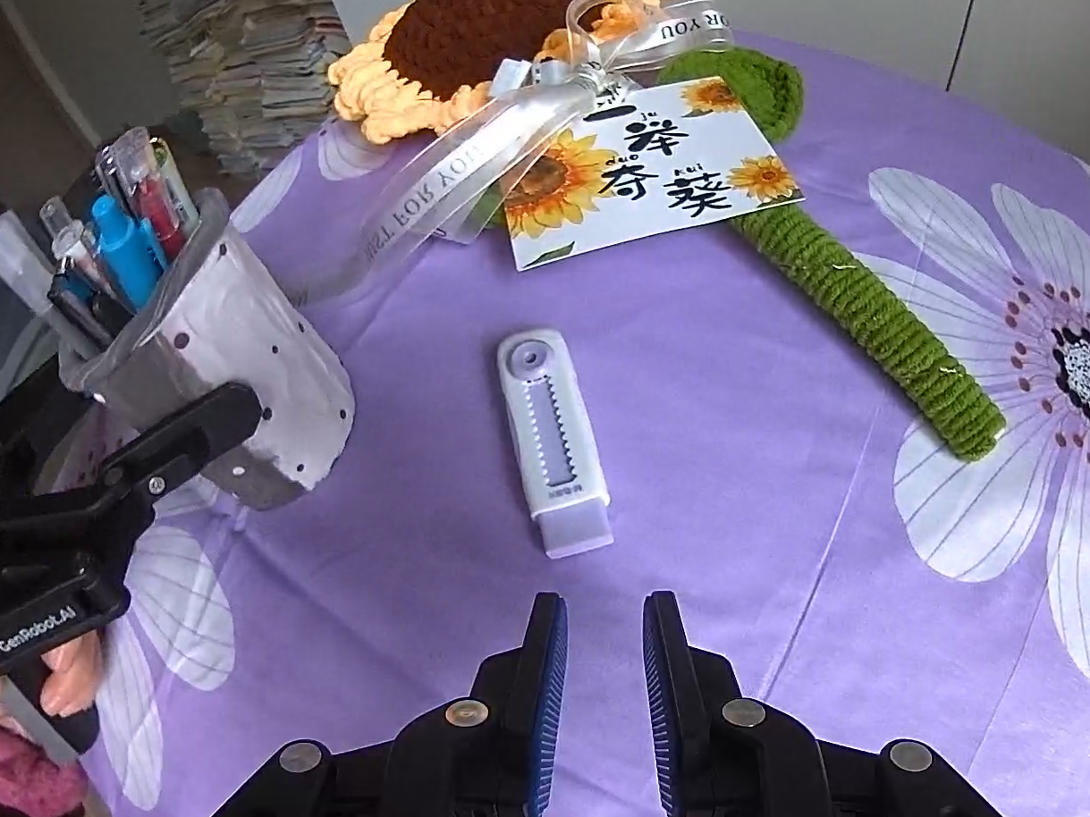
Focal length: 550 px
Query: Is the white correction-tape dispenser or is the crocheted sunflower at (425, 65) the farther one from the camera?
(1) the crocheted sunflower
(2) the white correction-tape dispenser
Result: (1)
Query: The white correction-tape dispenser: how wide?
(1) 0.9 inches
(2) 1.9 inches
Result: (1)
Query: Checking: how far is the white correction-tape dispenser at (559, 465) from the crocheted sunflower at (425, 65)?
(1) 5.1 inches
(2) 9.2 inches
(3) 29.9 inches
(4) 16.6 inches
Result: (2)
